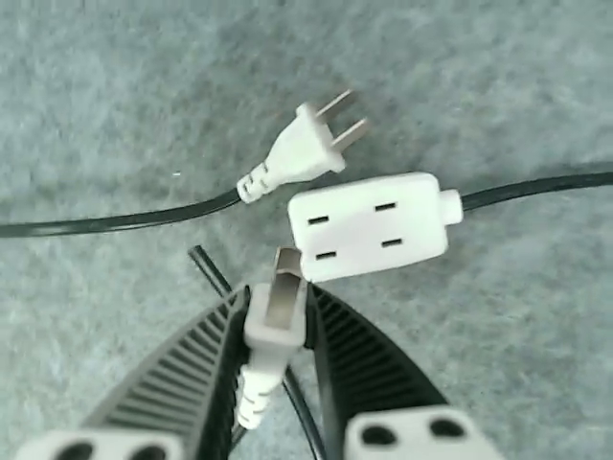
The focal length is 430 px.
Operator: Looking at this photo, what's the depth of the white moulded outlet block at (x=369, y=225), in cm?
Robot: 14.5
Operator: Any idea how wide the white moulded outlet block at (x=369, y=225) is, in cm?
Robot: 3.1
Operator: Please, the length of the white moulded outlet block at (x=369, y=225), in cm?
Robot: 5.8
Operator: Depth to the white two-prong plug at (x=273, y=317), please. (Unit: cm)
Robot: 10.9
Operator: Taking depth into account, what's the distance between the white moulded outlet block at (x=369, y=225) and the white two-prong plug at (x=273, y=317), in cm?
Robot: 5.2
